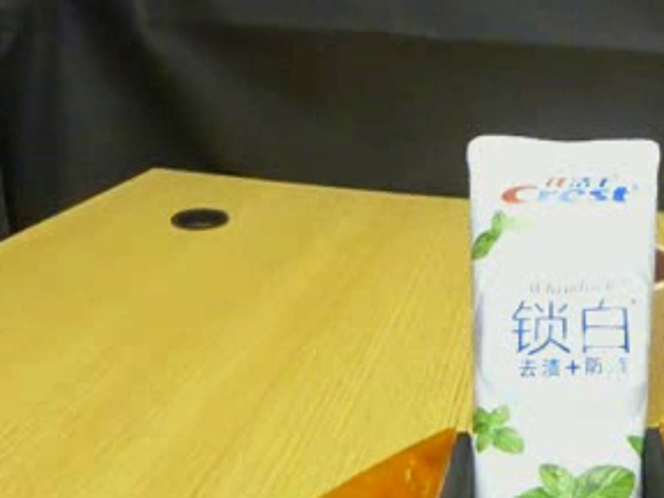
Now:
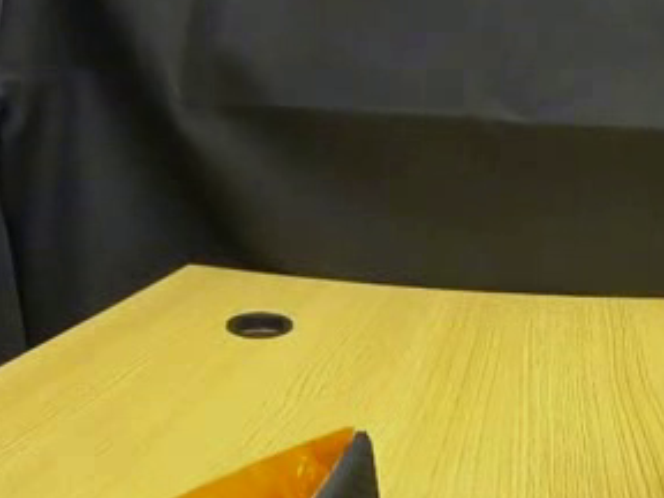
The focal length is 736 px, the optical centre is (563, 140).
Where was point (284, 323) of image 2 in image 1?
[222, 218]
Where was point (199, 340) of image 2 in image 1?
[146, 232]
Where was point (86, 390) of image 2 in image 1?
[45, 263]
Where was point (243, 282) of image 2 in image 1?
[193, 183]
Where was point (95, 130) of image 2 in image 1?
[75, 48]
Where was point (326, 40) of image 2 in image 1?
out of view
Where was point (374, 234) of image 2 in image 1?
[313, 137]
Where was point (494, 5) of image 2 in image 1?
out of view
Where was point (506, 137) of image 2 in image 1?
[427, 50]
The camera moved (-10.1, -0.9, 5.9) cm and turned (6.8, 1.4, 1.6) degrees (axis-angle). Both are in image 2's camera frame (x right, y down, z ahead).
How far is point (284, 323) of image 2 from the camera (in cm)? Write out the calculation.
Match in image 1: (222, 218)
Lens distortion: too large to triangulate
Depth by eye ≈ 53.9 cm
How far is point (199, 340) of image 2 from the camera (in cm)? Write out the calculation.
Match in image 1: (146, 232)
Lens distortion: too large to triangulate
Depth by eye ≈ 48.2 cm
